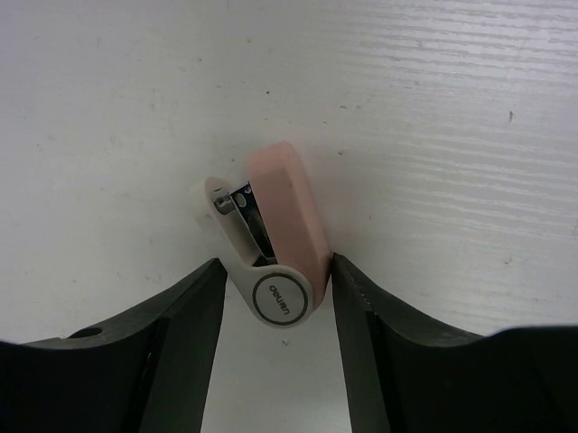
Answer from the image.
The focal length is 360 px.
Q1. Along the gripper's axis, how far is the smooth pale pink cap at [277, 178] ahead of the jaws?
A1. 0.8 cm

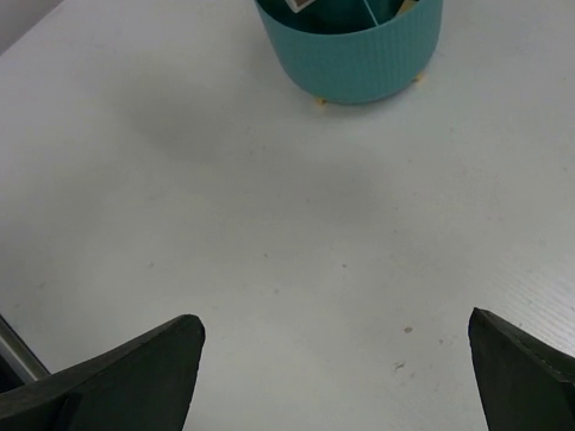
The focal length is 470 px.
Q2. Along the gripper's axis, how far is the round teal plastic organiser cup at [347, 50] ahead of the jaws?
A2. 24.8 cm

